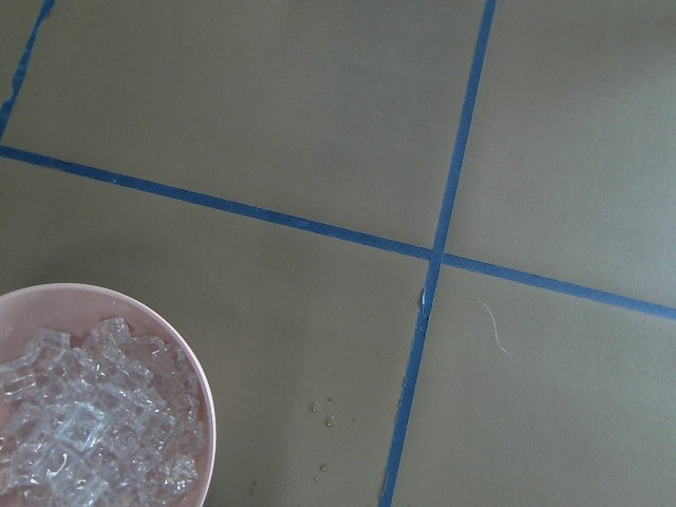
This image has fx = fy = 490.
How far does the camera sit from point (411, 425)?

0.404 metres

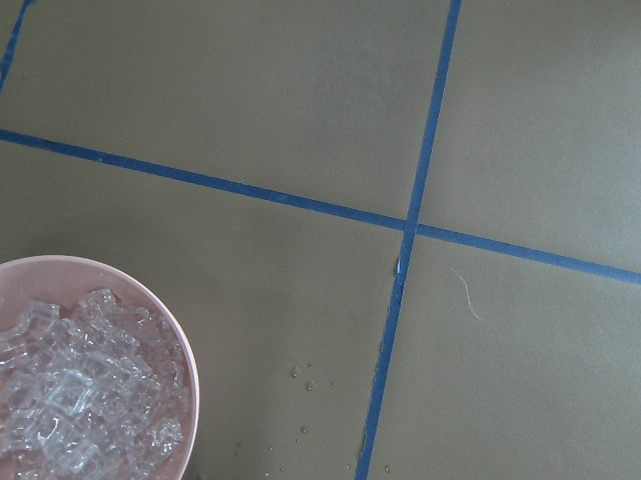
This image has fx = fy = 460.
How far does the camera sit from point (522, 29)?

0.456 metres

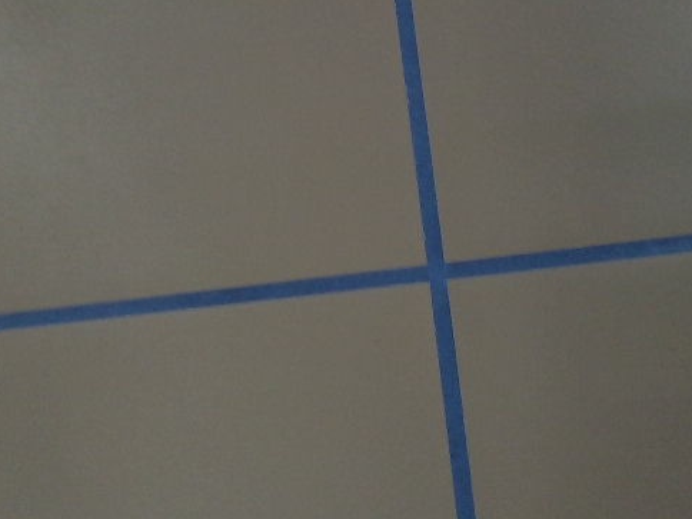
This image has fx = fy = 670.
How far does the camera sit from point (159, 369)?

0.390 metres

